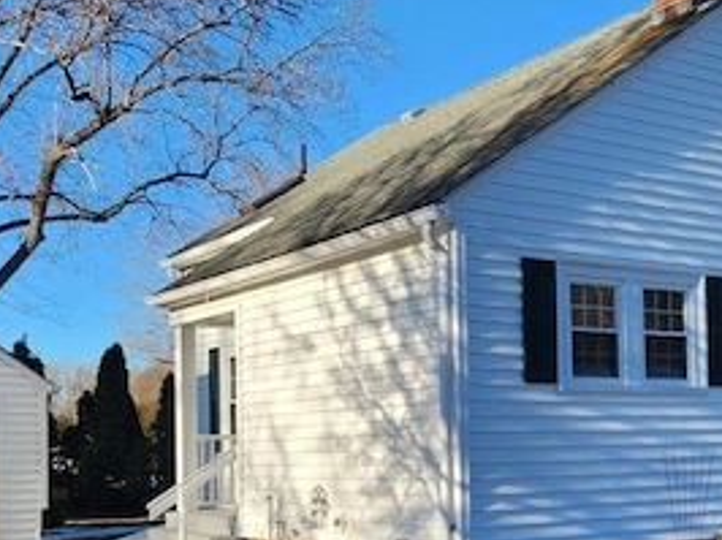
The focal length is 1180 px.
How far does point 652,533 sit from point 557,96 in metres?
4.55

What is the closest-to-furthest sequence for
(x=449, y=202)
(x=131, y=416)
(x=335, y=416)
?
(x=449, y=202) → (x=335, y=416) → (x=131, y=416)

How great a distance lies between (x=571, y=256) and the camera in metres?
11.3

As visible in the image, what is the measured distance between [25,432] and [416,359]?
9102 millimetres

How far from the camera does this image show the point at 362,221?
1207cm

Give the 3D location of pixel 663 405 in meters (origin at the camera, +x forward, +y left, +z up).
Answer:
(11.59, -3.05, -1.36)

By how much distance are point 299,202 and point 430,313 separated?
6298mm

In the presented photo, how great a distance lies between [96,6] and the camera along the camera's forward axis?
14.2 meters

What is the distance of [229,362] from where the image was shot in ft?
53.6

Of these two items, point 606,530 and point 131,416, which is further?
point 131,416

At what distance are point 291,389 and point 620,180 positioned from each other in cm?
443

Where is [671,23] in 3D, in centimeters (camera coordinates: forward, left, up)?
(1294, -341, 269)

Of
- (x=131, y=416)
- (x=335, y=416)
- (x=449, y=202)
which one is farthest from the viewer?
(x=131, y=416)

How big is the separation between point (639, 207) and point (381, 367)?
305cm

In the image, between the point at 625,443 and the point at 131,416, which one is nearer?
the point at 625,443

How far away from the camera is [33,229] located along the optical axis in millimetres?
25546

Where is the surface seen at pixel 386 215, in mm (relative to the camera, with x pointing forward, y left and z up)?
(11410, -261, 505)

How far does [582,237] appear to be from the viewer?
1142cm

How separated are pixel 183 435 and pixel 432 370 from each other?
6706 millimetres

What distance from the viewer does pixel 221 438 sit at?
15872 millimetres

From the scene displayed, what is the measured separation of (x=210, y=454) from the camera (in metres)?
16.5

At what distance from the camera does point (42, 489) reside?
59.9 feet
